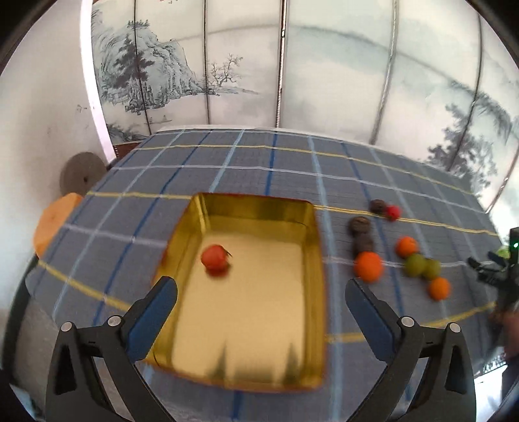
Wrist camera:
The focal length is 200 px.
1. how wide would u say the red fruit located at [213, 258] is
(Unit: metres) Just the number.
0.03
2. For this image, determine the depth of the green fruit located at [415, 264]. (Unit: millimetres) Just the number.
224
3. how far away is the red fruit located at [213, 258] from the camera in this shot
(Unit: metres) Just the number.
0.23
